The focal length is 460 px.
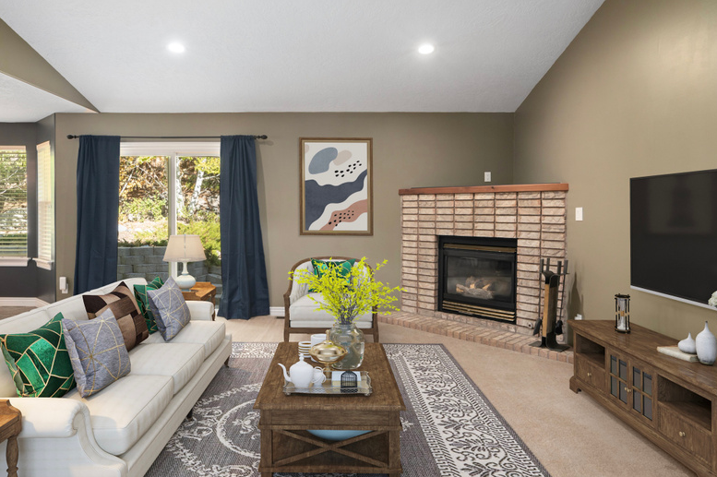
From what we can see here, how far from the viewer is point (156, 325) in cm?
337

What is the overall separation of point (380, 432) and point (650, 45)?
3280 millimetres

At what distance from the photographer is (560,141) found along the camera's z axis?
4.78m

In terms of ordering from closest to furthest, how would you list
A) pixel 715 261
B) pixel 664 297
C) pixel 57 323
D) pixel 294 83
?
pixel 57 323 < pixel 715 261 < pixel 664 297 < pixel 294 83

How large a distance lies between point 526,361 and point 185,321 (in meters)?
2.99

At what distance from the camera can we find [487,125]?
601 centimetres

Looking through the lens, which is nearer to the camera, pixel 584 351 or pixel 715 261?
pixel 715 261

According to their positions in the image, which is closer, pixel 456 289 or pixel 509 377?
pixel 509 377

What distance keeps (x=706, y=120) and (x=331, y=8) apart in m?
2.80

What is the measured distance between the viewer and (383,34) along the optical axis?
14.0ft

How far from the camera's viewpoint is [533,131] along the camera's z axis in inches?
214

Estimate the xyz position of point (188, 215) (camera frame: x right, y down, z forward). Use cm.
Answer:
(-222, -30, 590)

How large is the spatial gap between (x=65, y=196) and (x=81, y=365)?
434 centimetres

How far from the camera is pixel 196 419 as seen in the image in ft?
9.44

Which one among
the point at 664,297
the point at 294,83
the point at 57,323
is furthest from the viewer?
the point at 294,83

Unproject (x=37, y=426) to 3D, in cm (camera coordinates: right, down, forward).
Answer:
(-124, 72, 172)

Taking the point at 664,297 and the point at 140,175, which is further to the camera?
the point at 140,175

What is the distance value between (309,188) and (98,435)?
13.9 ft

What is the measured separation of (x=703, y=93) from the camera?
2.98m

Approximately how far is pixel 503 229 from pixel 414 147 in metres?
1.57

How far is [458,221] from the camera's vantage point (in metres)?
5.45

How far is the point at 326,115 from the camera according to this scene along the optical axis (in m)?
5.82

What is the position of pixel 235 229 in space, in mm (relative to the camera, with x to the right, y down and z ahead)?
(-1542, -116, 5698)
